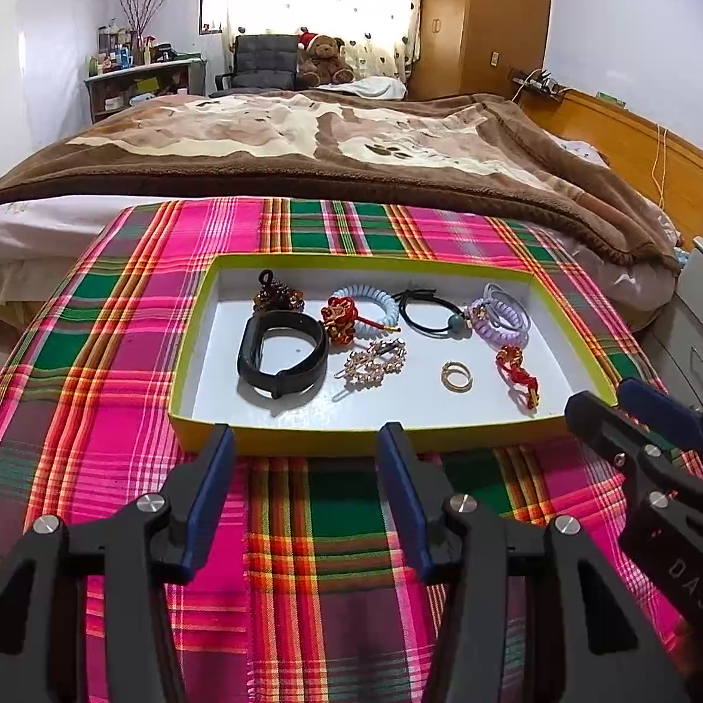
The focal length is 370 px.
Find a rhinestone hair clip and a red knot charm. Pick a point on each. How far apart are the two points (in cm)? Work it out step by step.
Rhinestone hair clip: pixel (373, 364), depth ≈ 23.3 cm
Red knot charm: pixel (518, 375), depth ≈ 21.9 cm
Offset across the image ≈ 10.1 cm
Depth offset = 23.3 - 21.9 = 1.4 cm
Total distance = √(offset across the image² + depth offset²) = √(10.1² + 1.4²) = 10.2 cm
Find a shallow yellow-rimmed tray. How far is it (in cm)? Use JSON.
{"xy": [358, 440], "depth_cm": 17.2}
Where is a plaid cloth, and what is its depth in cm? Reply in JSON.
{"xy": [311, 554], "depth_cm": 15.1}
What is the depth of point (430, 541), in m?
0.069
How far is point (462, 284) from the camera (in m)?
0.288
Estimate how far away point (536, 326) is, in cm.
27.8
